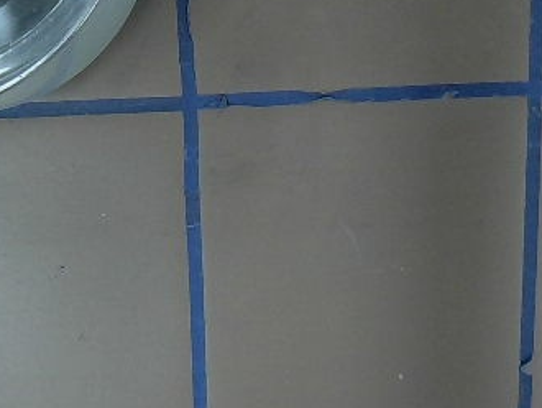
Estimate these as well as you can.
[request] What's the straight distance from the spot at pixel x=115, y=352 over to the spot at pixel x=168, y=64? In centimeters, please. Number only.
[reply] 20.3
[request] How far back from the lens is the spot at pixel x=145, y=257? In centimeters, please. Number only.
[reply] 52.4
[request] Depth estimate for the spot at pixel x=115, y=352, please. In centimeters, please. Number only.
[reply] 53.0
[request] From this vantage point, how far off is the spot at pixel x=498, y=377? In centimeters, please. Number only.
[reply] 56.6
[request] Distance of the spot at pixel x=10, y=244 from the lens? In centimeters, please. Number only.
[reply] 51.1
[request] If I'm looking through this camera, how far away is the spot at pixel x=509, y=361? In centimeters, please. Number only.
[reply] 56.6
[request] the depth at the spot at pixel x=186, y=83? In centimeters, please. Number only.
[reply] 51.2
